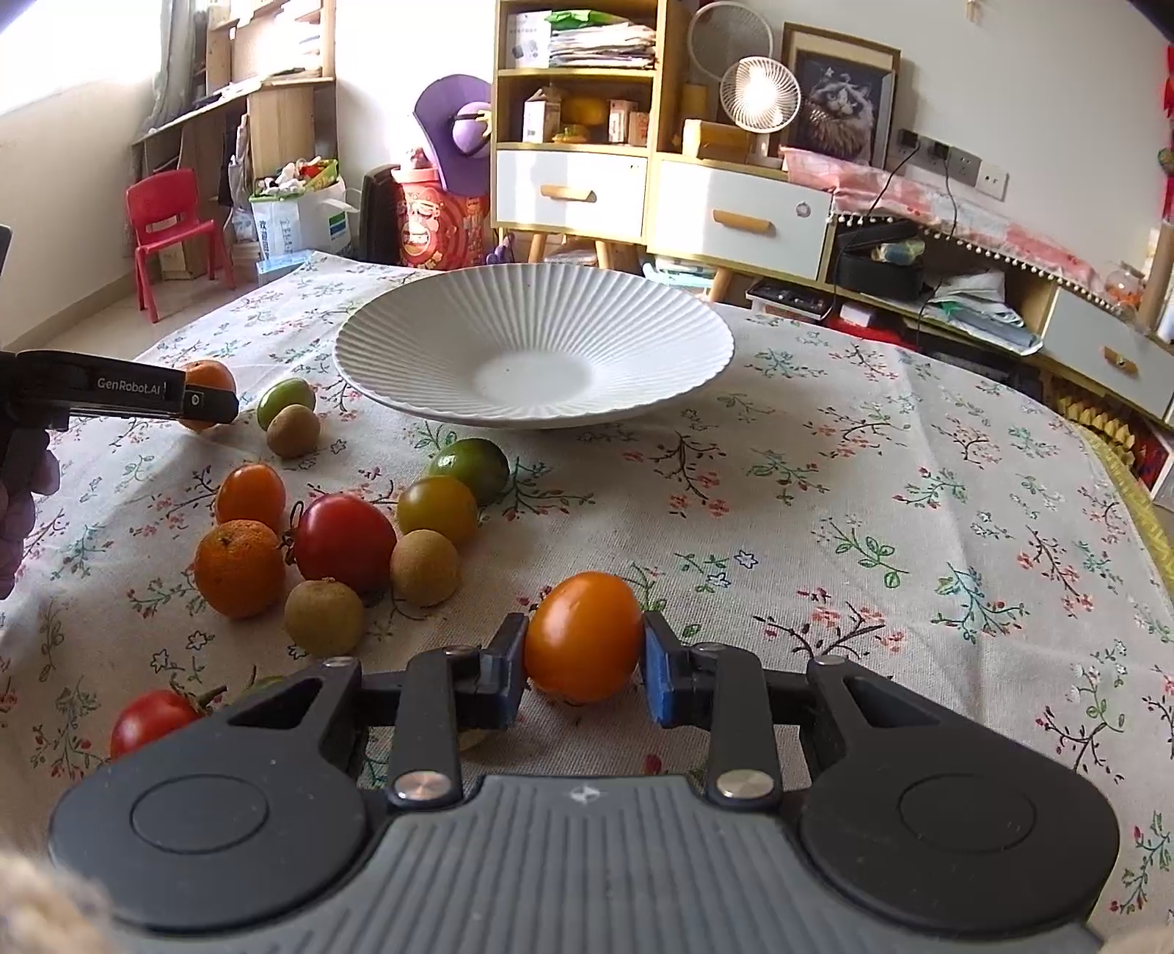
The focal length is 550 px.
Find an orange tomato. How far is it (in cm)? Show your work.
Location: (585, 637)
Endpoints: (563, 697), (609, 574)
Apparent size = √((609 − 563)² + (697 − 574)²) = 131 px
Real size ≈ 3.2 cm
Distance = focal length × real size / apparent size = 550 × 3.2 / 131 = 13.4 cm
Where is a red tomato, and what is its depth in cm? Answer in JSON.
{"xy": [344, 538], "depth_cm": 17.1}
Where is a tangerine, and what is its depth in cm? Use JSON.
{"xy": [238, 568], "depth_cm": 15.9}
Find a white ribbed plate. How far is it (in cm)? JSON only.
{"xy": [495, 346], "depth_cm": 31.7}
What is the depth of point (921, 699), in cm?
7.0
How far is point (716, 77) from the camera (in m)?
0.942
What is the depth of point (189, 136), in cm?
131.6
